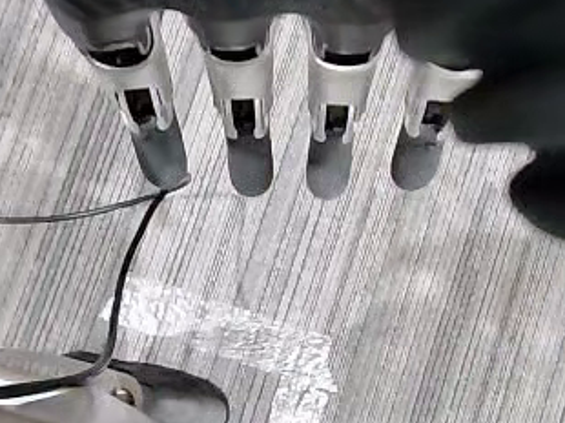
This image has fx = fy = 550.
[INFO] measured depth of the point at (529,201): 68 mm
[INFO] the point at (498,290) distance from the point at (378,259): 139 mm
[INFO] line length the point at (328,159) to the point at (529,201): 114 mm
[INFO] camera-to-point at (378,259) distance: 598 mm
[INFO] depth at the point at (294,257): 607 mm
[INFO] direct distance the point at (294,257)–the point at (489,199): 226 mm
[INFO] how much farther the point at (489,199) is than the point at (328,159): 442 mm
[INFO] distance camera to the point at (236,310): 596 mm
